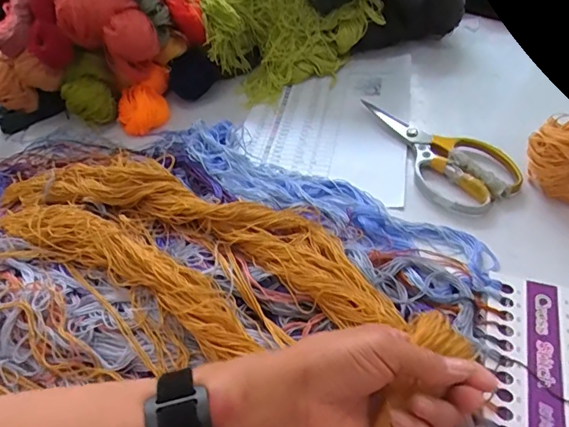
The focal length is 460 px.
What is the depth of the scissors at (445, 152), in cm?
52.1
